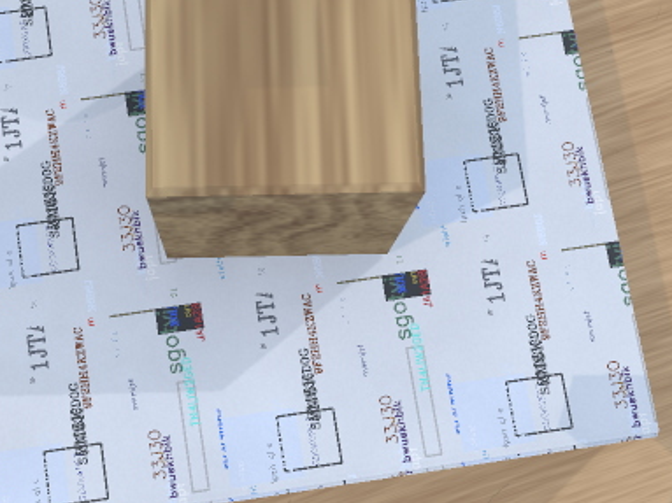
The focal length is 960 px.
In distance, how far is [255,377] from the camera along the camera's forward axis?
8.88 inches

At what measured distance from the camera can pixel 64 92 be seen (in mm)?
238

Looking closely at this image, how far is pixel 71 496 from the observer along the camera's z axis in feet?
0.70

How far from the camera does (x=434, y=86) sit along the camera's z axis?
247 mm

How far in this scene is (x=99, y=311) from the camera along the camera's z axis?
226 mm

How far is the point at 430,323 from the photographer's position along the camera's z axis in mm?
232

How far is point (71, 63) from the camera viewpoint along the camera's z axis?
0.24 m

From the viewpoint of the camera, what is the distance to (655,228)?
0.911ft

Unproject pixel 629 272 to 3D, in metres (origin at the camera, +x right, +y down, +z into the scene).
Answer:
(0.080, 0.006, 0.274)

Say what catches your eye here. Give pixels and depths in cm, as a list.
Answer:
- block (281, 93): 18.6 cm
- book (146, 365): 22.4 cm

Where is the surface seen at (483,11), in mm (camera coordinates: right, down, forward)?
(36, -60, 253)
